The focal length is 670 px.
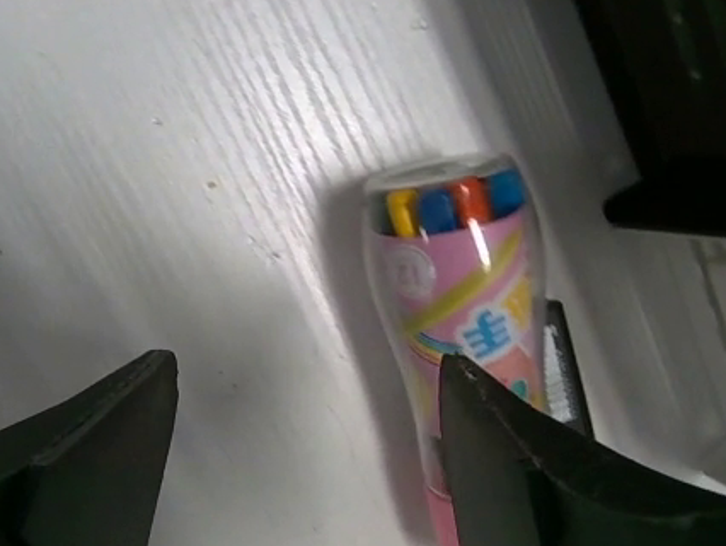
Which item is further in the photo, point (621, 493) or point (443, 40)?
point (443, 40)

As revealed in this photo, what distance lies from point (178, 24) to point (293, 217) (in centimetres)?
6.3

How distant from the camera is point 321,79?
0.197 metres

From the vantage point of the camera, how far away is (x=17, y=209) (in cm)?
17.7

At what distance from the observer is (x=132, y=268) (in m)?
0.188

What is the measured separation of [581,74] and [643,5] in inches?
1.39

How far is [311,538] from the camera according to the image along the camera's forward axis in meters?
0.216

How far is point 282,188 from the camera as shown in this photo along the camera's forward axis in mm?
198

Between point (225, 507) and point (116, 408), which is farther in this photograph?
point (225, 507)

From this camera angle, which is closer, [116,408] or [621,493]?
[621,493]

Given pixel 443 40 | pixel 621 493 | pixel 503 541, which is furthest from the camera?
pixel 443 40

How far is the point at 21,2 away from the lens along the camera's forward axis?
0.562ft

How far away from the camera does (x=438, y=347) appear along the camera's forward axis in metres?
0.170

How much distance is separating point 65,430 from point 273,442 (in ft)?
0.392

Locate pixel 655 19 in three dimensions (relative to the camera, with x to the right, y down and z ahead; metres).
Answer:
(0.079, -0.069, 0.187)

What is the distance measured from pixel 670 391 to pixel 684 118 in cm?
10.6

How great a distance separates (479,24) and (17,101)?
13.6cm

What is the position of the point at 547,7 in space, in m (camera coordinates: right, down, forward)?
(0.058, -0.084, 0.216)

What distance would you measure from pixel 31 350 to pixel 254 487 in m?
0.079

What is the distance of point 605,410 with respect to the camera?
0.801 feet

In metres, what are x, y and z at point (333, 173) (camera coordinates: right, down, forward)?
(-0.009, -0.030, 0.202)

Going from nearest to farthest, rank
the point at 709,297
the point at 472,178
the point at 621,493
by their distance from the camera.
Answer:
the point at 621,493 → the point at 472,178 → the point at 709,297

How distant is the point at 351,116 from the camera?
20.2 centimetres
